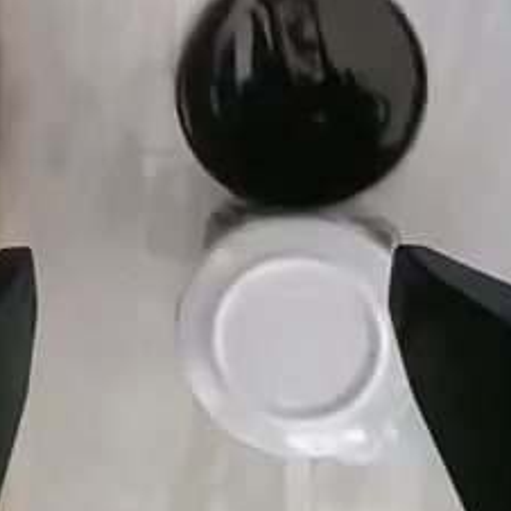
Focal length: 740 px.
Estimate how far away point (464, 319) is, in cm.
8.5
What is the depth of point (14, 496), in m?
0.260
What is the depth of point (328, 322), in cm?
13.4
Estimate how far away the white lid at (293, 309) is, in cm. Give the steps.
Physical size: about 4.4 cm
Endpoints: (293, 218), (293, 455)
Size in pixels = 455 - 218 = 237 px
Distance = focal length * physical size / size in pixels = 740 * 4.4 / 237 = 13.7 cm
